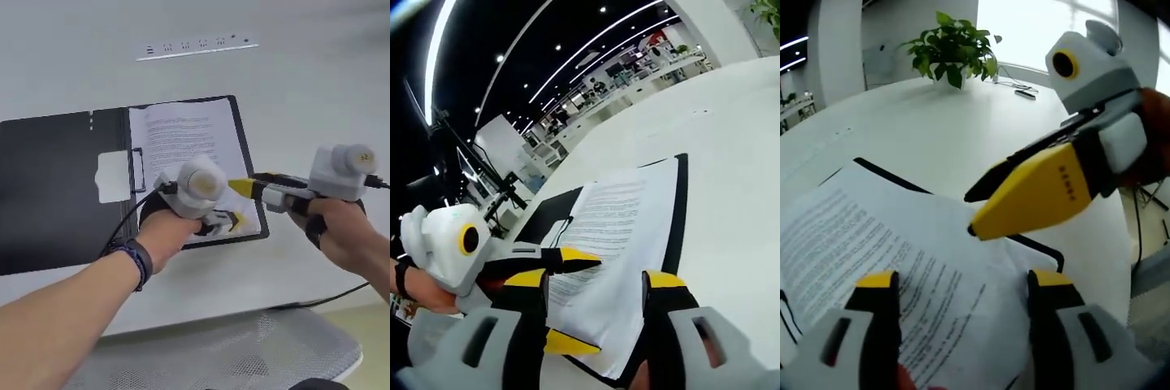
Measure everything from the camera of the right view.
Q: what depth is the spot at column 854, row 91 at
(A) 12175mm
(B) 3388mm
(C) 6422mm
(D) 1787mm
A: (D)
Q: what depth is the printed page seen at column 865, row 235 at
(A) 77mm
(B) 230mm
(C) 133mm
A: (C)
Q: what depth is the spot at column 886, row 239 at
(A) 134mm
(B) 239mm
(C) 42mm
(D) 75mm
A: (A)
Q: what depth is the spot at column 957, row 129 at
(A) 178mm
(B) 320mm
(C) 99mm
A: (B)
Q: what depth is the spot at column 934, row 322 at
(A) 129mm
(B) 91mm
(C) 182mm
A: (B)
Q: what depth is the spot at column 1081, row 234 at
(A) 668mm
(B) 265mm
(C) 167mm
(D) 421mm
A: (C)
